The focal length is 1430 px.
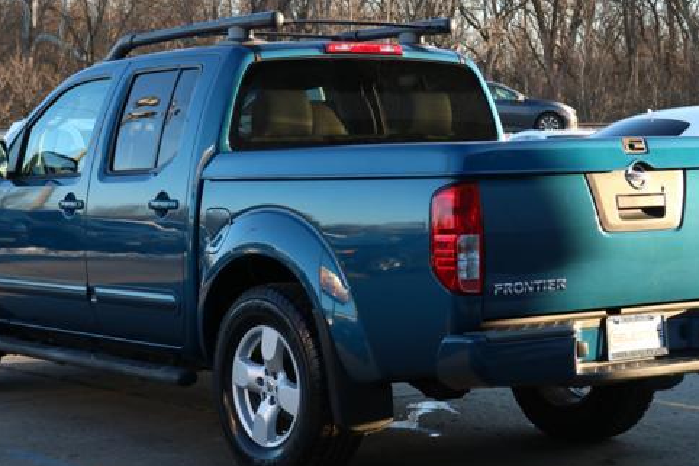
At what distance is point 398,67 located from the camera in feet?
23.5

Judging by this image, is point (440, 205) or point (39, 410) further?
point (39, 410)

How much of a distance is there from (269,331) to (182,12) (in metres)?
57.2

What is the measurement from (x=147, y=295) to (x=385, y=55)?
1668 mm

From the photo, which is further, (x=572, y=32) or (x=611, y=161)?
(x=572, y=32)

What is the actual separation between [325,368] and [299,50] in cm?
183

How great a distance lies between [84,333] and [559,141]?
9.93ft

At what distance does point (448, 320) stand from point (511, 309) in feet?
0.81

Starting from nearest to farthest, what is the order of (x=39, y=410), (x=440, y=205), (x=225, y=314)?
(x=440, y=205)
(x=225, y=314)
(x=39, y=410)

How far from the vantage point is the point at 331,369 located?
5.60 meters

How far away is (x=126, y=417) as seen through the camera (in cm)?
762

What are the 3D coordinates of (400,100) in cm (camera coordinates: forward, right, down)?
(711, 26, -66)

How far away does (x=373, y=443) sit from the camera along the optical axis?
6895 millimetres

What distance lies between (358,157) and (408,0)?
51.2 m

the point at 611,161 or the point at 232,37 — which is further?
the point at 232,37

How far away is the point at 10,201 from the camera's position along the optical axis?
25.8 feet

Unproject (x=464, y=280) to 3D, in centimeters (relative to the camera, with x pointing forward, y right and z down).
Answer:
(518, 42, 17)

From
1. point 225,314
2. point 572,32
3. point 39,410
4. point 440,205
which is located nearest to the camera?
point 440,205

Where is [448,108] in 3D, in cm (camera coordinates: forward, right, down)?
(728, 51, -64)

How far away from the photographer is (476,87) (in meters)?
7.43

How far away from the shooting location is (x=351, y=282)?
5512 mm

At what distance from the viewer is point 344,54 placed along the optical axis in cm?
694

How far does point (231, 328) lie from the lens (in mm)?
6124
